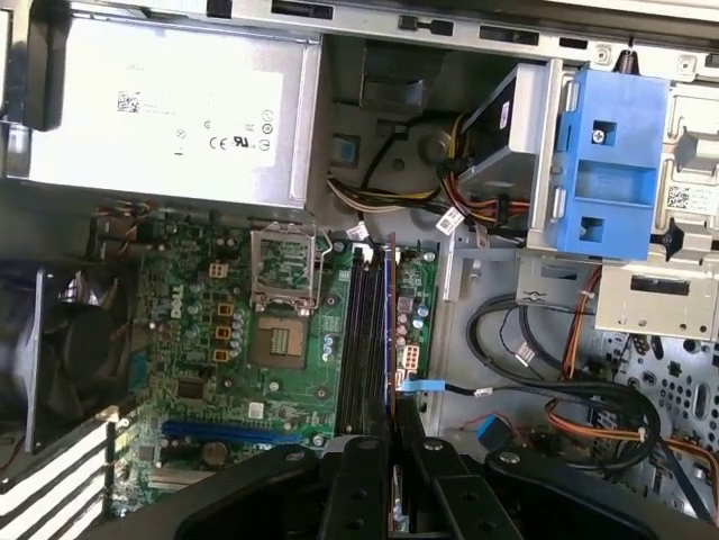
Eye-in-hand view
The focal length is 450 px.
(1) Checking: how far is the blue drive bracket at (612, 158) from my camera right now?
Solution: roughly 199 mm
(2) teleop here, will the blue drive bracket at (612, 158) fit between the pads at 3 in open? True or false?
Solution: true
